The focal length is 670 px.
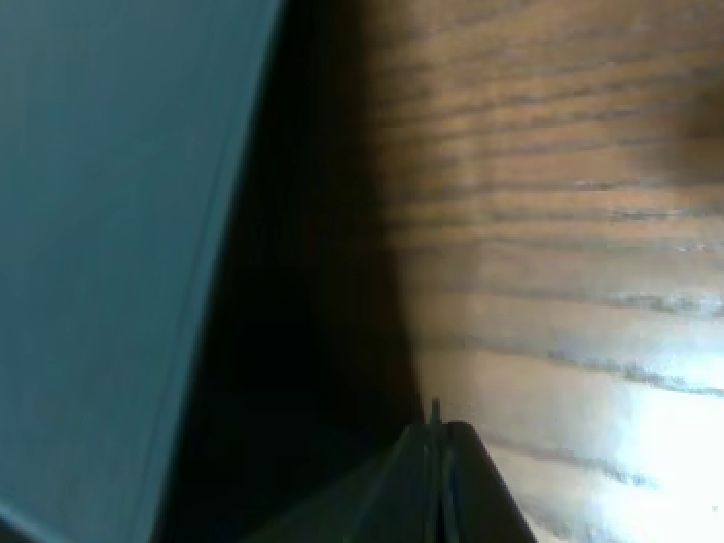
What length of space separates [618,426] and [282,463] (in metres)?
0.081

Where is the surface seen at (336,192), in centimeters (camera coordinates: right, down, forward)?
(-0.6, -2.2, 18.4)

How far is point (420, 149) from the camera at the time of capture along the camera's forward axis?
161mm

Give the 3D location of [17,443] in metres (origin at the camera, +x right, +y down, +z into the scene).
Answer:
(-0.078, 0.039, 0.164)

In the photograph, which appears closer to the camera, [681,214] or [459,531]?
[459,531]

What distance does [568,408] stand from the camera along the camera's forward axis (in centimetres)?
14.9

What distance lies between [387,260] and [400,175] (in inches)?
0.92

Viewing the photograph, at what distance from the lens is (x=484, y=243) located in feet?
0.506

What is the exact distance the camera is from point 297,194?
19.6 cm

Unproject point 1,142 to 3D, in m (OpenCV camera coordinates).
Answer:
(-0.115, -0.042, 0.224)

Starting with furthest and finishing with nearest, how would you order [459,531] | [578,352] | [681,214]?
[578,352] → [681,214] → [459,531]

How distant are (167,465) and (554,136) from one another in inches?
3.87

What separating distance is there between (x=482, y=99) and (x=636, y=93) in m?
0.036

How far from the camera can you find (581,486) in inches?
5.97

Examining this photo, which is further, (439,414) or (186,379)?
(439,414)

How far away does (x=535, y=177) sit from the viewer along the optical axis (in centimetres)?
14.1

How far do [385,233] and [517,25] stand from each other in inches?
2.49

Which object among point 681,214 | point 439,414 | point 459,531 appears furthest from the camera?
point 439,414

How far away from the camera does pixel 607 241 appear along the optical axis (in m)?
0.133

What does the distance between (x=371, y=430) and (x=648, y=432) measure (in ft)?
0.267

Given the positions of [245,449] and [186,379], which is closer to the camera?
[186,379]

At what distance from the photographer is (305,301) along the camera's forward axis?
204mm

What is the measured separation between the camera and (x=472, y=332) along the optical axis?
0.535 ft
